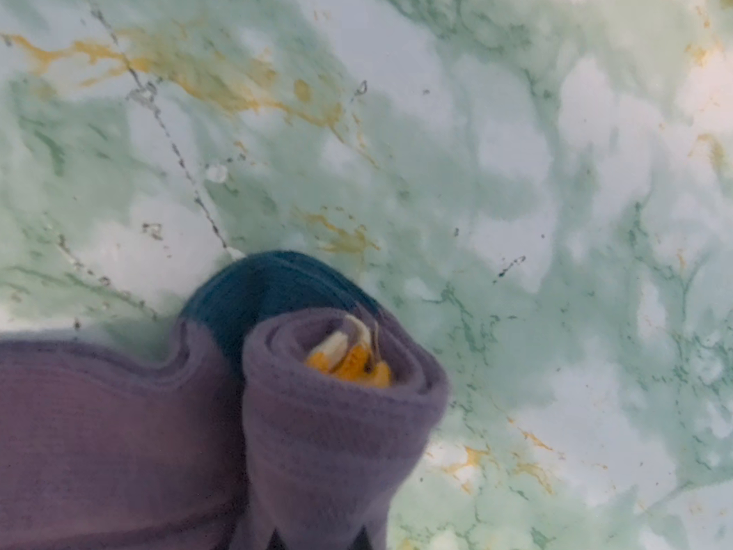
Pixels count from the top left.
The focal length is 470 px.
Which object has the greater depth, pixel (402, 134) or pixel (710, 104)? Pixel (710, 104)
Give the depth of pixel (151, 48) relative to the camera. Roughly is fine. ~99 millimetres
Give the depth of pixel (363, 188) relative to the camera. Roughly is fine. ~131 millimetres
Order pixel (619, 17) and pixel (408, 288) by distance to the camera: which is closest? Pixel (408, 288)
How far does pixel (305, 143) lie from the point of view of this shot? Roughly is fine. ~120 millimetres
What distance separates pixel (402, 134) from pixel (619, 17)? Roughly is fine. ~91 millimetres
